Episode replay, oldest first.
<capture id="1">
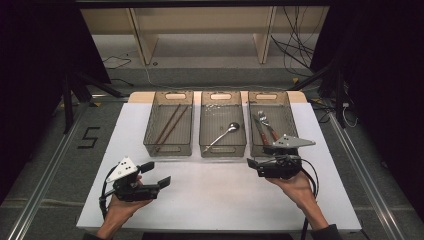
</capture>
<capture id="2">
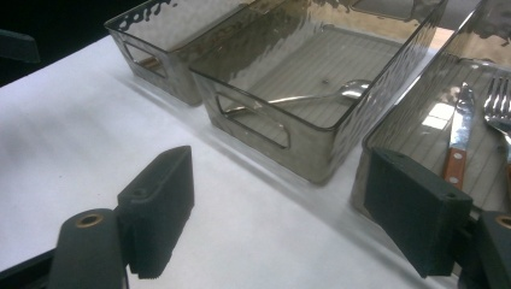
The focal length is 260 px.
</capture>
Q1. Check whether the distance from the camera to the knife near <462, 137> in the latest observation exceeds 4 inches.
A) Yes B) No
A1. A

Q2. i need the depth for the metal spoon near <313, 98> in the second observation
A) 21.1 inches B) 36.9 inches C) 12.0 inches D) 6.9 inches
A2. C

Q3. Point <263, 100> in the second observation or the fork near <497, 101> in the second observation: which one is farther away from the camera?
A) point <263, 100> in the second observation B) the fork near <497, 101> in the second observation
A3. B

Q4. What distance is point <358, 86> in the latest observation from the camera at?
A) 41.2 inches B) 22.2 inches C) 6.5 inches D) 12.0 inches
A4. D

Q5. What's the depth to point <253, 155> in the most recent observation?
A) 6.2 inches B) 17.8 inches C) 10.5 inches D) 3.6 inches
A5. C

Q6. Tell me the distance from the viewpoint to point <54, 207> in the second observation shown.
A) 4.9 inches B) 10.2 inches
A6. B

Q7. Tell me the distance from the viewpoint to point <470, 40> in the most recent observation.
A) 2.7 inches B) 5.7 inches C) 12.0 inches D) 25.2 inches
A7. C

